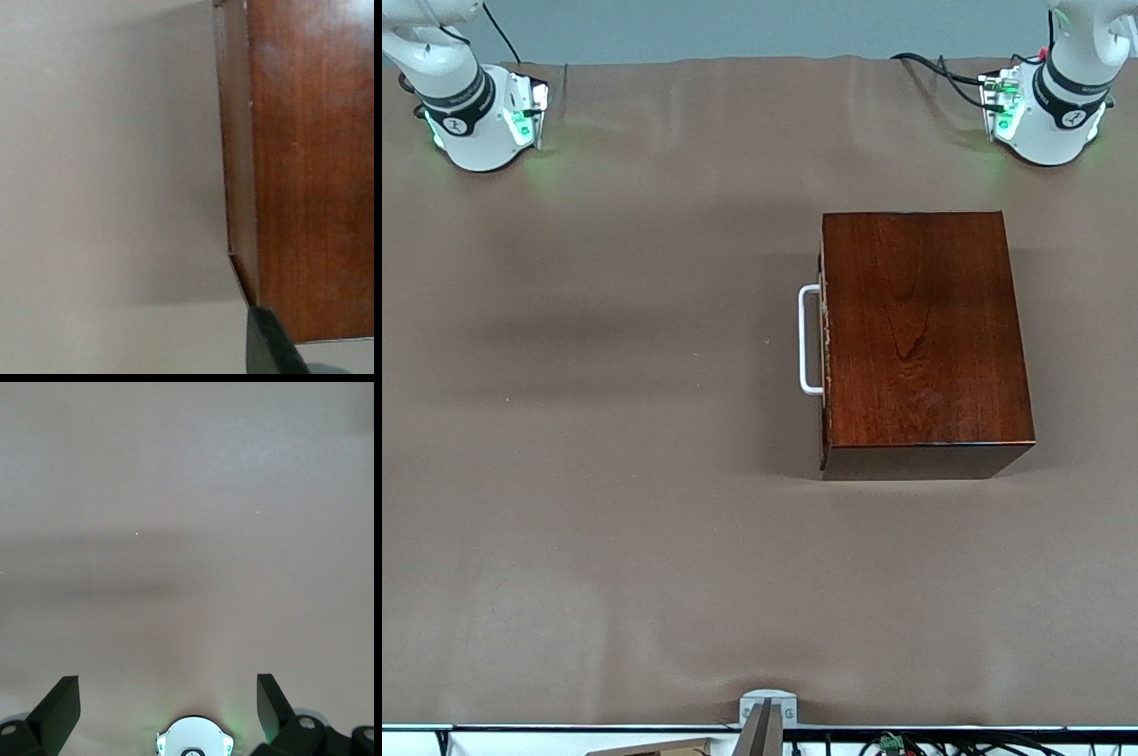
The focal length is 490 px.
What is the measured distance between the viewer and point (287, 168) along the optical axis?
1.451 feet

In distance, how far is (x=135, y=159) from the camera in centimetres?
64.6

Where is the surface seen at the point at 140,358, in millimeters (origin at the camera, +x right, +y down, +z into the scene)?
(-69, 246, 722)

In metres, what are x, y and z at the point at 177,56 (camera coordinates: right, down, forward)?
(-0.013, -0.167, 0.615)

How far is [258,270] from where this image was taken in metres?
0.468

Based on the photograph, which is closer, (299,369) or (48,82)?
(299,369)

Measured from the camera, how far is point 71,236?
2.192 ft

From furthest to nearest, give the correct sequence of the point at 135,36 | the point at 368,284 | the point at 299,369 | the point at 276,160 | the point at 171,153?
the point at 171,153, the point at 135,36, the point at 368,284, the point at 276,160, the point at 299,369

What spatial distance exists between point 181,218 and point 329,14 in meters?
0.344

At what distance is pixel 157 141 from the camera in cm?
64.2

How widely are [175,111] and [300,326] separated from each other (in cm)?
29.9

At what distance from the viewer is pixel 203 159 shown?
0.652 m

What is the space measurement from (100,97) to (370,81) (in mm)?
333

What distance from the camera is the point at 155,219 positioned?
670mm

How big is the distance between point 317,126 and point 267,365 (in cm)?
32.9

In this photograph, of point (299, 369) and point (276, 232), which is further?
point (276, 232)

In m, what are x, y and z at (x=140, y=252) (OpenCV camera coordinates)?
(-0.065, 0.090, 0.680)

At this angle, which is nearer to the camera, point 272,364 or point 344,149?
point 272,364

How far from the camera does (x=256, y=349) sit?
147 millimetres

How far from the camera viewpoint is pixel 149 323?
0.708 m

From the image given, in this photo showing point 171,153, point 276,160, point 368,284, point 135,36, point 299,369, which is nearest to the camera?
point 299,369

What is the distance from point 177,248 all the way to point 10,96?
304 mm

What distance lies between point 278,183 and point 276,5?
153 mm
